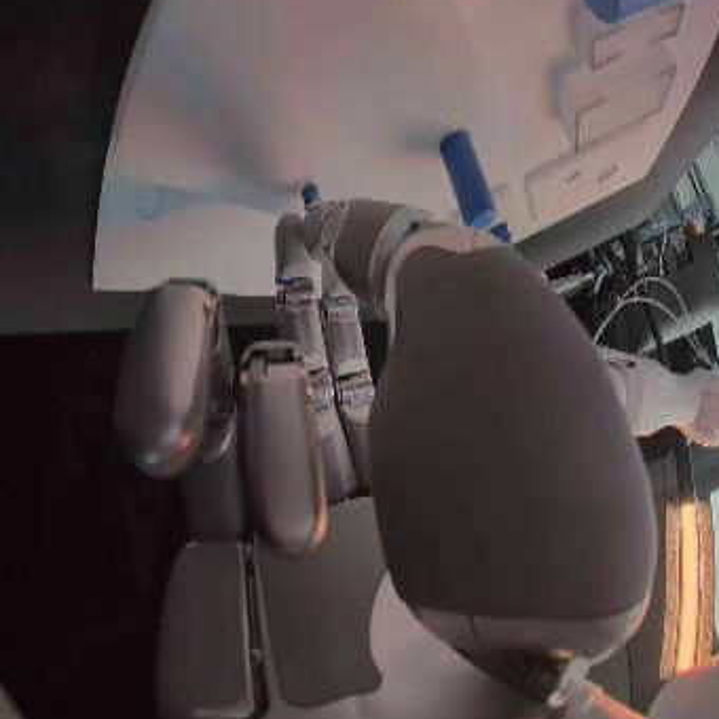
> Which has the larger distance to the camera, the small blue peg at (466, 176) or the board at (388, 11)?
The small blue peg sits farther back.
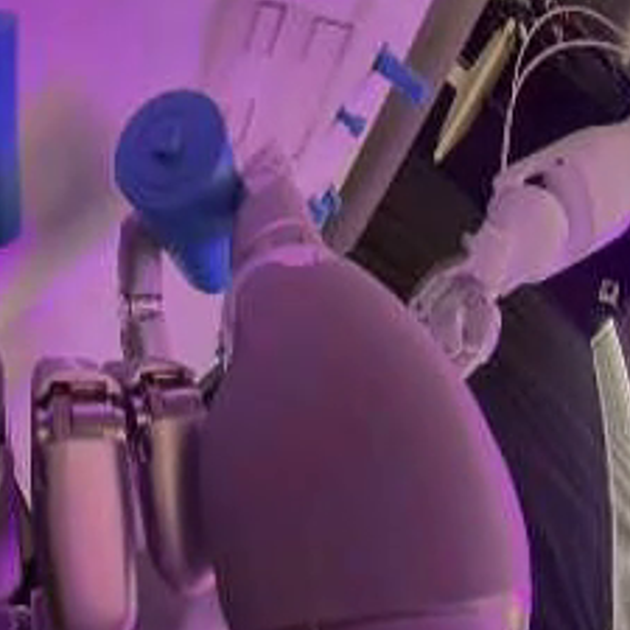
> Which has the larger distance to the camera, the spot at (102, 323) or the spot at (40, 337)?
The spot at (102, 323) sits farther back.
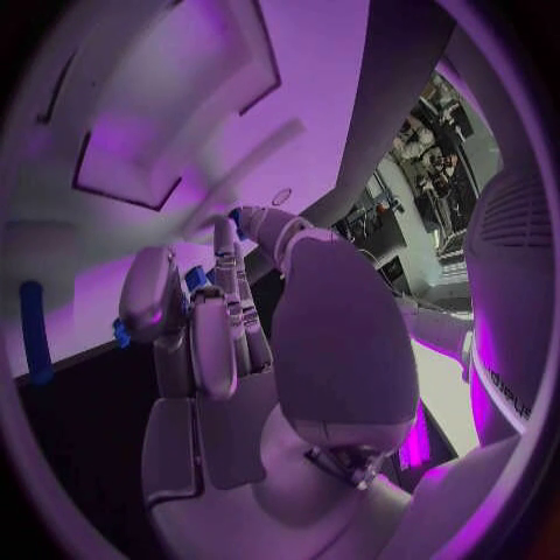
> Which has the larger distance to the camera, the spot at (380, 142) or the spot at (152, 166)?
The spot at (380, 142) sits farther back.
